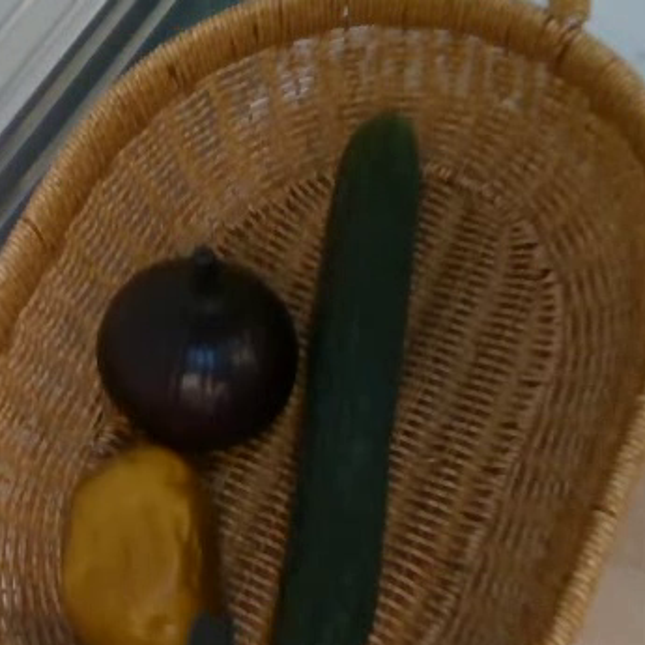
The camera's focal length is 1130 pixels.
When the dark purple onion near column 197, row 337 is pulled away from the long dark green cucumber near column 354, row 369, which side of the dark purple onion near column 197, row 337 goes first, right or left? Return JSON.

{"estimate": "left"}

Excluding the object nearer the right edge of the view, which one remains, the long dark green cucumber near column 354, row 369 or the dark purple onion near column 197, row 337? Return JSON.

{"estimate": "the dark purple onion"}

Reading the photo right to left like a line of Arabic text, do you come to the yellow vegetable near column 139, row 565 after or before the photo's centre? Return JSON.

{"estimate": "after"}

